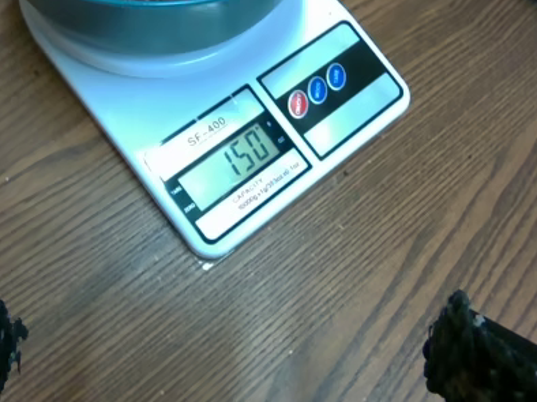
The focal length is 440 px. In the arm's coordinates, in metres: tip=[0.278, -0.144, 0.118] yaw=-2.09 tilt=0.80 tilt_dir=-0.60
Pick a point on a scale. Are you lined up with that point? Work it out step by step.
Scale: pixel (233, 120)
Where the gripper would land if it went straight down: (205, 325)
Error right in the picture ≈ 0.011 m
Error up in the picture ≈ 0.100 m
Picture right, in the arm's axes = (cos(yaw), sin(yaw)) = (cos(-2.09), sin(-2.09)) = (-0.496, -0.868)
Picture up, in the arm's axes = (-sin(yaw), cos(yaw)) = (0.868, -0.496)
Move = error right * picture right + error up * picture up = 0.011 * (-0.496, -0.868) + 0.100 * (0.868, -0.496) = (0.081, -0.059) m
Goal = tip + move = (0.278, -0.144) + (0.081, -0.059) = (0.359, -0.203) m
Distance to move = sqrt(0.081^2 + (-0.059)^2) = 0.100 m
Lined up (within 0.02 m)? 0.100 >= 0.02, so no
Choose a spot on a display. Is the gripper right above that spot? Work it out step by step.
Display: pixel (248, 151)
Where the gripper would land if it went straight down: (205, 325)
Error right in the picture ≈ 0.019 m
Error up in the picture ≈ 0.084 m
Picture right, in the arm's axes = (cos(yaw), sin(yaw)) = (cos(-2.09), sin(-2.09)) = (-0.496, -0.868)
Picture up, in the arm's axes = (-sin(yaw), cos(yaw)) = (0.868, -0.496)
Move = error right * picture right + error up * picture up = 0.019 * (-0.496, -0.868) + 0.084 * (0.868, -0.496) = (0.063, -0.058) m
Goal = tip + move = (0.278, -0.144) + (0.063, -0.058) = (0.341, -0.202) m
Distance to move = sqrt(0.063^2 + (-0.058)^2) = 0.086 m
Lined up (within 0.02 m)? 0.086 >= 0.02, so no
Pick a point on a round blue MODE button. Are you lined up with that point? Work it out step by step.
Round blue MODE button: pixel (335, 76)
Where the gripper would land if it went straight down: (205, 325)
Error right in the picture ≈ 0.067 m
Error up in the picture ≈ 0.130 m
Picture right, in the arm's axes = (cos(yaw), sin(yaw)) = (cos(-2.09), sin(-2.09)) = (-0.496, -0.868)
Picture up, in the arm's axes = (-sin(yaw), cos(yaw)) = (0.868, -0.496)
Move = error right * picture right + error up * picture up = 0.067 * (-0.496, -0.868) + 0.130 * (0.868, -0.496) = (0.080, -0.123) m
Goal = tip + move = (0.278, -0.144) + (0.080, -0.123) = (0.358, -0.267) m
Distance to move = sqrt(0.080^2 + (-0.123)^2) = 0.147 m
Lined up (within 0.02 m)? 0.147 >= 0.02, so no
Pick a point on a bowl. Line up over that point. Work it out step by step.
Bowl: pixel (124, 25)
Where the gripper would land if it went straight down: (205, 325)
Error right in the picture ≈ -0.037 m
Error up in the picture ≈ 0.105 m
Picture right, in the arm's axes = (cos(yaw), sin(yaw)) = (cos(-2.09), sin(-2.09)) = (-0.496, -0.868)
Picture up, in the arm's axes = (-sin(yaw), cos(yaw)) = (0.868, -0.496)
Move = error right * picture right + error up * picture up = -0.037 * (-0.496, -0.868) + 0.105 * (0.868, -0.496) = (0.109, -0.020) m
Goal = tip + move = (0.278, -0.144) + (0.109, -0.020) = (0.387, -0.164) m
Distance to move = sqrt(0.109^2 + (-0.020)^2) = 0.111 m
Already lined up (within 0.02 m)? 0.111 >= 0.02, so no
